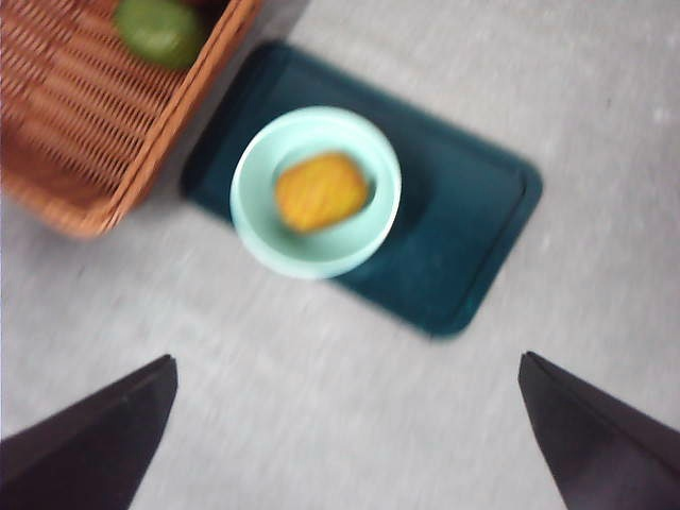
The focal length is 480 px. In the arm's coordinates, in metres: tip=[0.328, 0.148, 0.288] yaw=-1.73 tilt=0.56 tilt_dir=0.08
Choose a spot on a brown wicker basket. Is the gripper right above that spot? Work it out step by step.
Brown wicker basket: at (92, 116)
Where the gripper would land: (394, 347)
Gap right in the image ≈ -0.256 m
Gap up in the image ≈ 0.193 m
Image right, in the arm's axes = (cos(yaw), sin(yaw)) = (cos(-1.73), sin(-1.73)) = (-0.159, -0.987)
Image up, in the arm's axes = (-sin(yaw), cos(yaw)) = (0.987, -0.159)
Move = gap right × image right + gap up × image up = -0.256 × (-0.159, -0.987) + 0.193 × (0.987, -0.159) = (0.231, 0.222) m
Goal = tip + move = (0.328, 0.148) + (0.231, 0.222) = (0.559, 0.370) m
Length of the move = √(0.231² + 0.222²) = 0.320 m
Lined up (within 0.02 m)? 0.320 ≥ 0.02, so no
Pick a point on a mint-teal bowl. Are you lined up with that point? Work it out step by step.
Mint-teal bowl: at (303, 133)
Where the gripper would land: (394, 347)
Gap right in the image ≈ -0.065 m
Gap up in the image ≈ 0.158 m
Image right, in the arm's axes = (cos(yaw), sin(yaw)) = (cos(-1.73), sin(-1.73)) = (-0.159, -0.987)
Image up, in the arm's axes = (-sin(yaw), cos(yaw)) = (0.987, -0.159)
Move = gap right × image right + gap up × image up = -0.065 × (-0.159, -0.987) + 0.158 × (0.987, -0.159) = (0.166, 0.039) m
Goal = tip + move = (0.328, 0.148) + (0.166, 0.039) = (0.494, 0.187) m
Length of the move = √(0.166² + 0.039²) = 0.171 m
Lined up (within 0.02 m)? 0.171 ≥ 0.02, so no
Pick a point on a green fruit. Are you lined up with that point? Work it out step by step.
Green fruit: at (162, 31)
Where the gripper would land: (394, 347)
Gap right in the image ≈ -0.171 m
Gap up in the image ≈ 0.235 m
Image right, in the arm's axes = (cos(yaw), sin(yaw)) = (cos(-1.73), sin(-1.73)) = (-0.159, -0.987)
Image up, in the arm's axes = (-sin(yaw), cos(yaw)) = (0.987, -0.159)
Move = gap right × image right + gap up × image up = -0.171 × (-0.159, -0.987) + 0.235 × (0.987, -0.159) = (0.259, 0.131) m
Goal = tip + move = (0.328, 0.148) + (0.259, 0.131) = (0.587, 0.279) m
Length of the move = √(0.259² + 0.131²) = 0.290 m
Lined up (within 0.02 m)? 0.290 ≥ 0.02, so no
